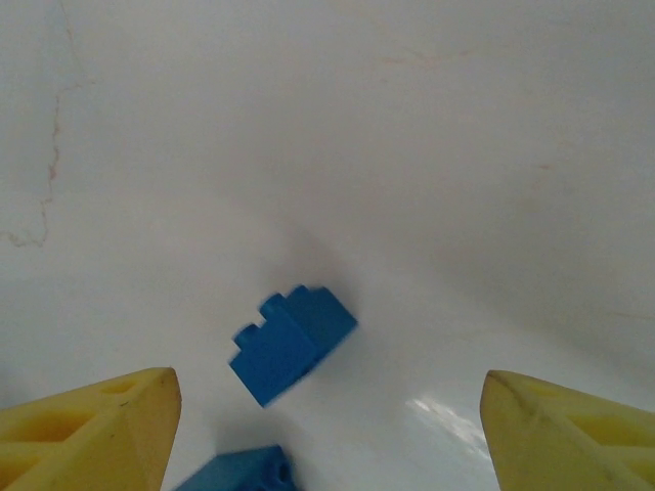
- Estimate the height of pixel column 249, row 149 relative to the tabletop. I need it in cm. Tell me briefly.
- It's 0.0 centimeters up.
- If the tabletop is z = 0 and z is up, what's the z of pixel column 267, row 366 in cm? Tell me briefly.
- Its height is 3.1 centimeters.
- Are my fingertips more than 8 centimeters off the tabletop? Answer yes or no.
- no
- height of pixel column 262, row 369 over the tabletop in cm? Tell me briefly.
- It's 3.1 centimeters up.
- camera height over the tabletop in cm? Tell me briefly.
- The camera is at 13.4 centimeters.
